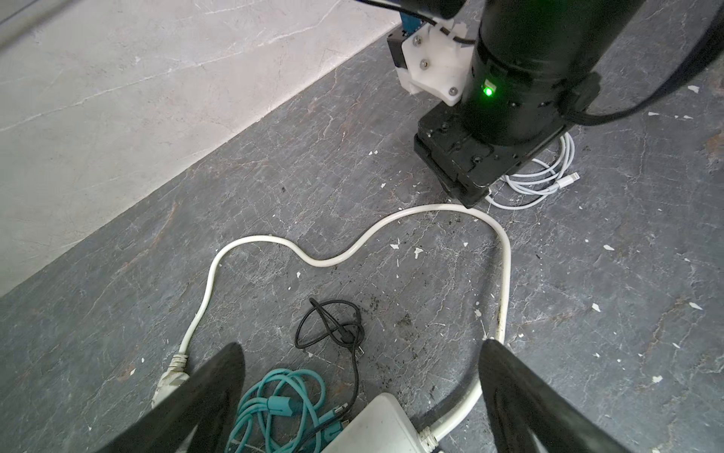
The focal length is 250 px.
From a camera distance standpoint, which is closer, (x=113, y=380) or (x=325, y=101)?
(x=113, y=380)

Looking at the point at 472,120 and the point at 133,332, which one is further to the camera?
the point at 133,332

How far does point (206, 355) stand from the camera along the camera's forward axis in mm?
270

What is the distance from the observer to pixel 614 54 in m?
0.30

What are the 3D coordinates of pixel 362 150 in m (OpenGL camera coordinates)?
(0.000, 0.081, -0.342)

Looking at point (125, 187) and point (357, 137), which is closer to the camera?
point (357, 137)

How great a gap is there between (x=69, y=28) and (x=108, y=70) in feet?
0.15

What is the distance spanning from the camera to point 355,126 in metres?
0.37

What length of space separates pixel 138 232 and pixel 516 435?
515 millimetres

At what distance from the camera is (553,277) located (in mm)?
213

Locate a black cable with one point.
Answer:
(333, 325)

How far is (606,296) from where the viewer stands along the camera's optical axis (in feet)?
0.65

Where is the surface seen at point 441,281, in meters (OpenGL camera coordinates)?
(0.074, -0.058, -0.237)

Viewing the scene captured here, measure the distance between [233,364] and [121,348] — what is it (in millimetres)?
344

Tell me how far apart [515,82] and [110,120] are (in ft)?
1.70

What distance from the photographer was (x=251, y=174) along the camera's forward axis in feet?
1.26

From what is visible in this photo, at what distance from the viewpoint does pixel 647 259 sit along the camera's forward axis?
7.88 inches

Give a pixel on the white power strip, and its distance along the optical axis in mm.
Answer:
[376, 424], 178 mm

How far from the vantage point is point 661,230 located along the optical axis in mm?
206
